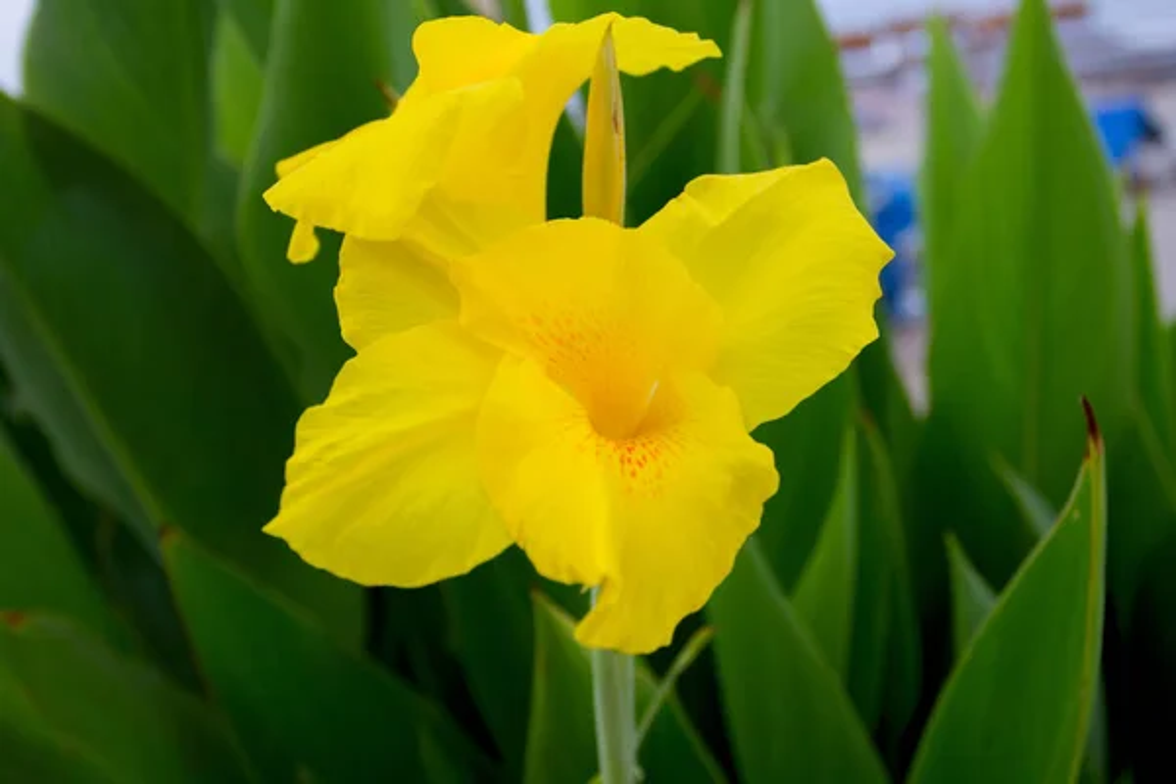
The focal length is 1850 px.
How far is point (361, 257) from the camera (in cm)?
36.2
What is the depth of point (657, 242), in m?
0.360
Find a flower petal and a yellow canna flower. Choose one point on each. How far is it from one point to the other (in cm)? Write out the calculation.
Flower petal: pixel (624, 496), depth ≈ 33.6 cm
Yellow canna flower: pixel (555, 340), depth ≈ 36.3 cm
Gap in the image plane ≈ 3.2 cm
Depth gap = 36.3 - 33.6 = 2.7 cm
Total distance = sqrt(gap in the image plane^2 + depth gap^2) = sqrt(3.2^2 + 2.7^2) = 4.2 cm
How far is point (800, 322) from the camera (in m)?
0.357
